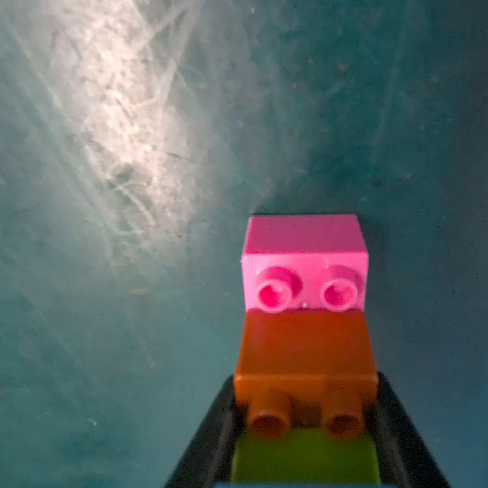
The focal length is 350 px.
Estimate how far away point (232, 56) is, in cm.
8.5
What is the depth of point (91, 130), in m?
0.091
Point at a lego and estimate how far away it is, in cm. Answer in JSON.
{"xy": [306, 377], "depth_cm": 7.6}
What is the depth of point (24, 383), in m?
0.129
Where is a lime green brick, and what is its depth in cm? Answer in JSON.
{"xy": [303, 458], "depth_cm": 7.3}
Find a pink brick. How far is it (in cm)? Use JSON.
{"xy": [303, 253], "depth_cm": 8.8}
